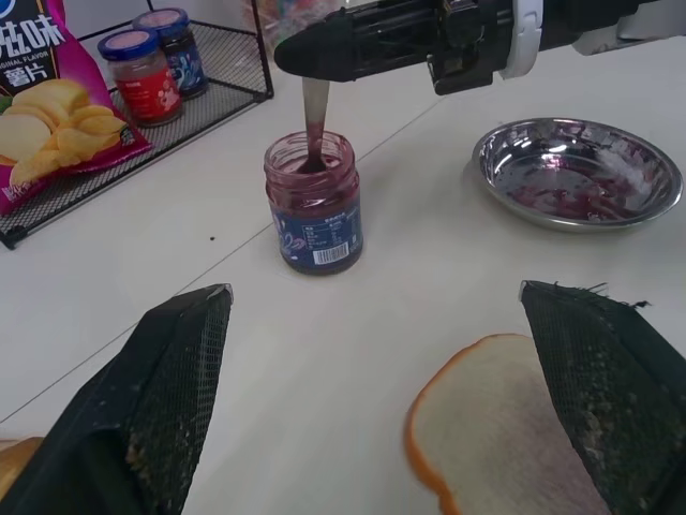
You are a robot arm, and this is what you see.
line length point (517, 48) to the metal dish at (579, 171) (cm) = 18.3
line length point (599, 39) to point (152, 498) (cm) = 24.2
line length point (636, 459) to point (636, 413) (cm) = 0.8
line length point (401, 184) to point (661, 30) (cm) = 19.5
camera range to point (636, 413) (cm) = 6.3
